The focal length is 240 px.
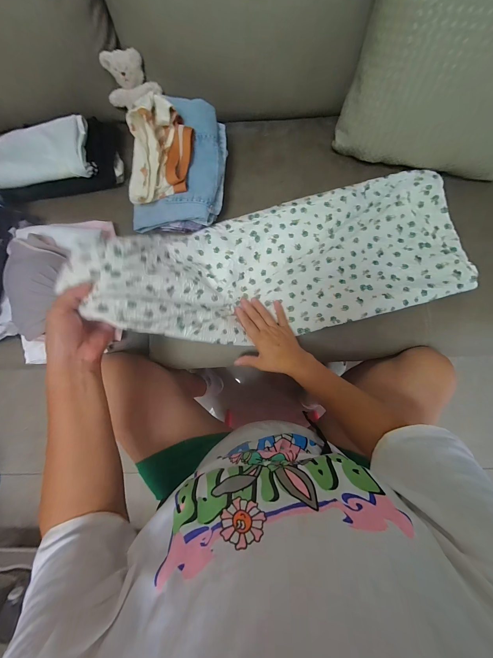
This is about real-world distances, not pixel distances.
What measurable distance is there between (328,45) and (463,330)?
3.686 ft

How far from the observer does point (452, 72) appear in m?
0.37

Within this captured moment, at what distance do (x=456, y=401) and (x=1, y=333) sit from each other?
4.933 feet

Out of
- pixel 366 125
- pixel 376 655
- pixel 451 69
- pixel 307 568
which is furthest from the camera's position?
pixel 366 125

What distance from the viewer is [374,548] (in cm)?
18.0

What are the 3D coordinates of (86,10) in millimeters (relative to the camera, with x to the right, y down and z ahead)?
(-283, -566, 427)

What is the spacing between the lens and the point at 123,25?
1.478ft

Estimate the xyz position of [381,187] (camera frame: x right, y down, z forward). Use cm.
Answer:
(28.9, -30.2, 50.5)

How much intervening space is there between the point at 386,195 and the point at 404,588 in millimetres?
602

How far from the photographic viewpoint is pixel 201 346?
552mm

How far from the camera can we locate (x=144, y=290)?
35.9 cm

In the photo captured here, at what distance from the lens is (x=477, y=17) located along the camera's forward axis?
0.32 meters

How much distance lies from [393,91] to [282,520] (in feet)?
2.12

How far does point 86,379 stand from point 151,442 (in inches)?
8.12

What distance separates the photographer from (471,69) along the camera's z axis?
0.36 meters

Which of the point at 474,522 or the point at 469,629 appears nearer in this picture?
the point at 469,629

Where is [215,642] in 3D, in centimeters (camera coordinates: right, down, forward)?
(-1.9, 19.4, 15.0)

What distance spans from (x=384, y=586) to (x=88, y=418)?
13.18 inches

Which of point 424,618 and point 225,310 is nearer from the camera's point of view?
point 424,618

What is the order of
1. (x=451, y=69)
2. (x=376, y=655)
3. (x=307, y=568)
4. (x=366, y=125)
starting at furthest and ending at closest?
1. (x=366, y=125)
2. (x=451, y=69)
3. (x=307, y=568)
4. (x=376, y=655)

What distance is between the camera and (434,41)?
13.77 inches

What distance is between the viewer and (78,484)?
297 millimetres

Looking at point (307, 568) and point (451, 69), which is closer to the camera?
point (307, 568)
